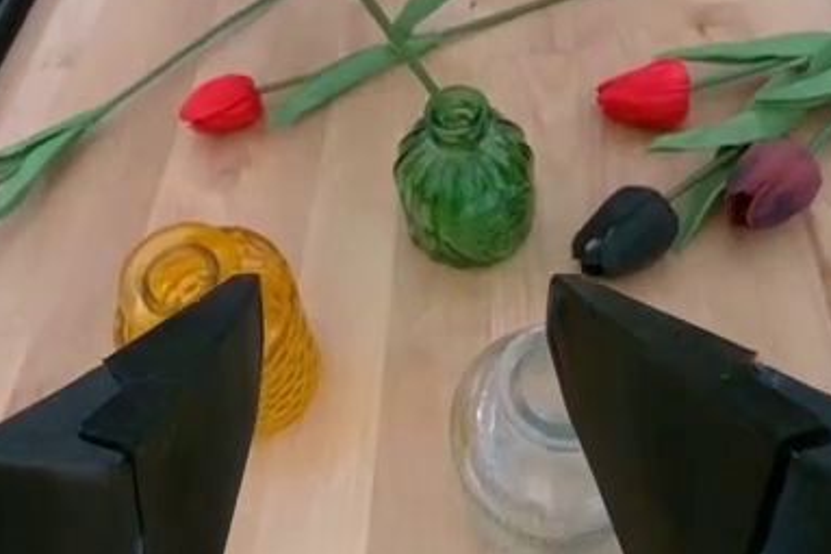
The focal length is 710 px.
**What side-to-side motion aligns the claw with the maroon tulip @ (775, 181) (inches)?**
Right by 6.8 inches.

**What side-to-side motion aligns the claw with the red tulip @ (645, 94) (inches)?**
Right by 5.4 inches.

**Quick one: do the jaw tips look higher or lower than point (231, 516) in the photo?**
Higher.

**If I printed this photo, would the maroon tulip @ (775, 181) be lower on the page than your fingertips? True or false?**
False.

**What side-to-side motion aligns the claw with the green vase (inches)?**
Right by 1.6 inches.

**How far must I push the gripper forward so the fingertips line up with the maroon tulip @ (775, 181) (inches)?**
About 7.2 inches.

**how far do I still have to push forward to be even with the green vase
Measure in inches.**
About 7.6 inches.

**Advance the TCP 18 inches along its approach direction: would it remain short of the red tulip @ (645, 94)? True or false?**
False.

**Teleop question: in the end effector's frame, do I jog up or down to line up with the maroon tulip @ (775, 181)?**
Down.

